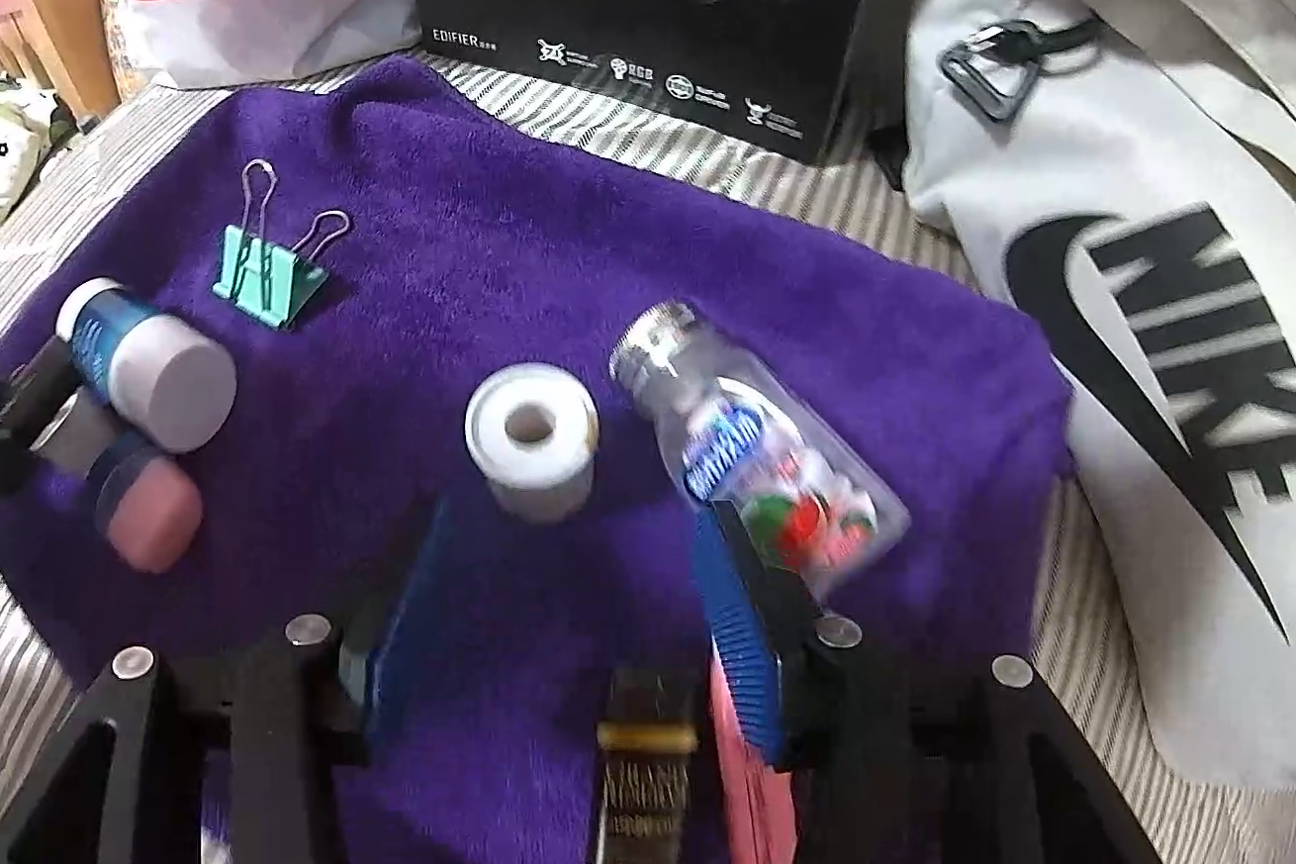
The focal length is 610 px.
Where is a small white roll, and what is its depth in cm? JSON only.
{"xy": [530, 430], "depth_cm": 14.2}
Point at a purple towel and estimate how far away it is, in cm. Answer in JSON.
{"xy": [492, 246], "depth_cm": 20.4}
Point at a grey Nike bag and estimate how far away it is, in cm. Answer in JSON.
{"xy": [1058, 193], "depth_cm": 13.0}
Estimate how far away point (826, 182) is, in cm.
23.0
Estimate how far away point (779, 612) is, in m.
0.08
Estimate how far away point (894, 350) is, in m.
0.16
